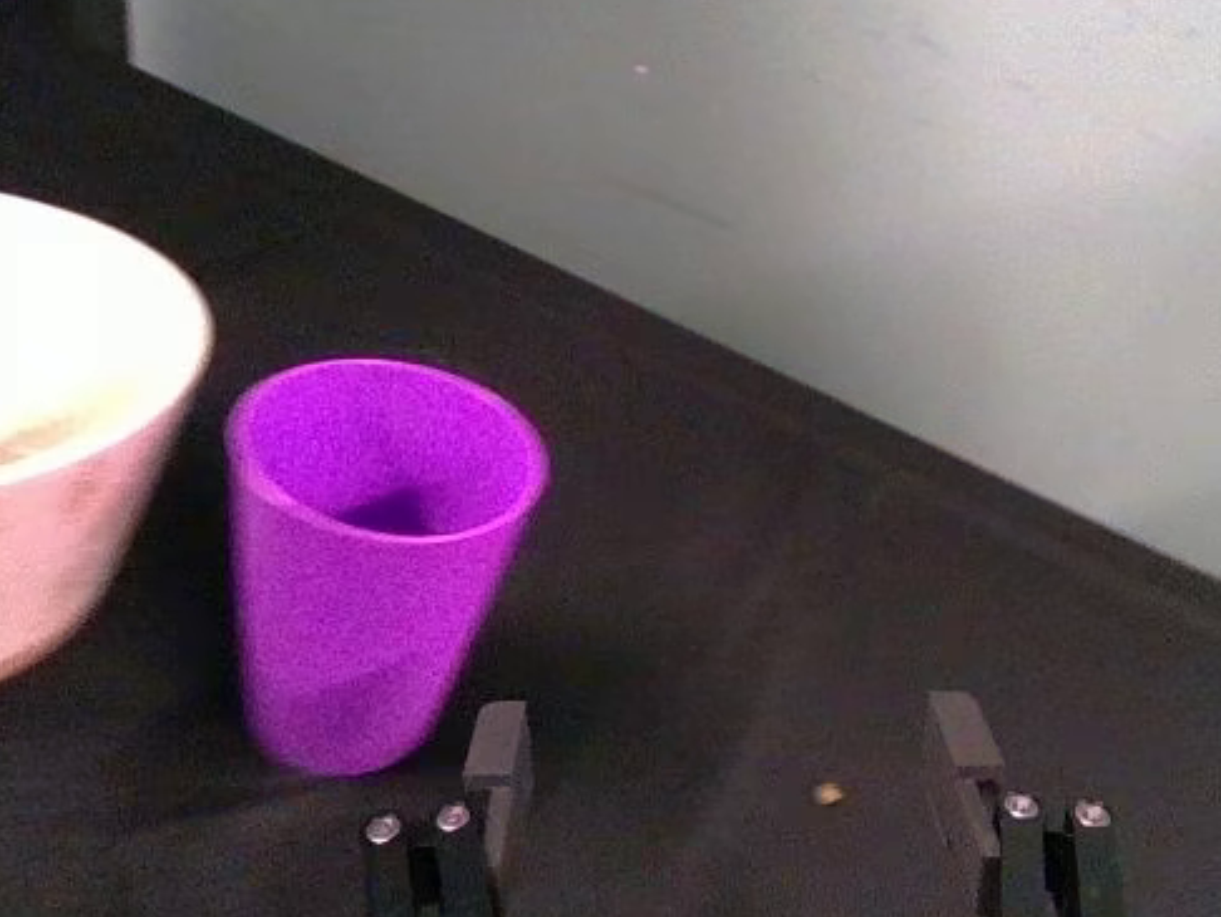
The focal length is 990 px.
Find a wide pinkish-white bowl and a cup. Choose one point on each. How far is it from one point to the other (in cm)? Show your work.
Wide pinkish-white bowl: at (33, 345), depth ≈ 26.7 cm
Cup: at (390, 478), depth ≈ 24.5 cm
Difference across the image ≈ 10.9 cm
Depth difference = 26.7 - 24.5 = 2.2 cm
Total distance = √(difference across the image² + depth difference²) = √(10.9² + 2.2²) = 11.1 cm
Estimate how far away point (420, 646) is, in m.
0.204
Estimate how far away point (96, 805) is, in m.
0.217
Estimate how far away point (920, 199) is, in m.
0.718
